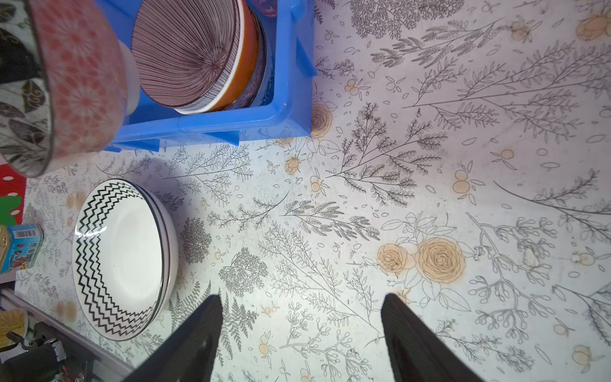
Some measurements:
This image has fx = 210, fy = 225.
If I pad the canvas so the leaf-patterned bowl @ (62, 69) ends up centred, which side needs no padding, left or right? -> right
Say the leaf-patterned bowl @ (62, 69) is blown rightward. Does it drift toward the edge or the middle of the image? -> the middle
